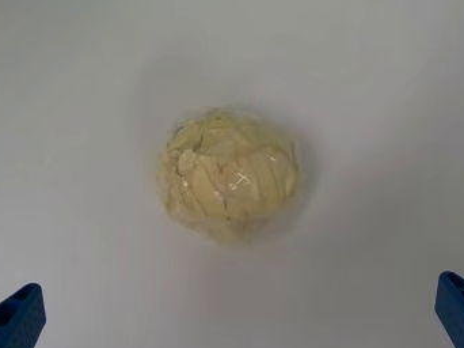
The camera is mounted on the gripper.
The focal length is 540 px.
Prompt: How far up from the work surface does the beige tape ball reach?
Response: 55 millimetres

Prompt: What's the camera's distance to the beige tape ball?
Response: 228 millimetres

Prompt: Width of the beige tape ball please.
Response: 63 millimetres

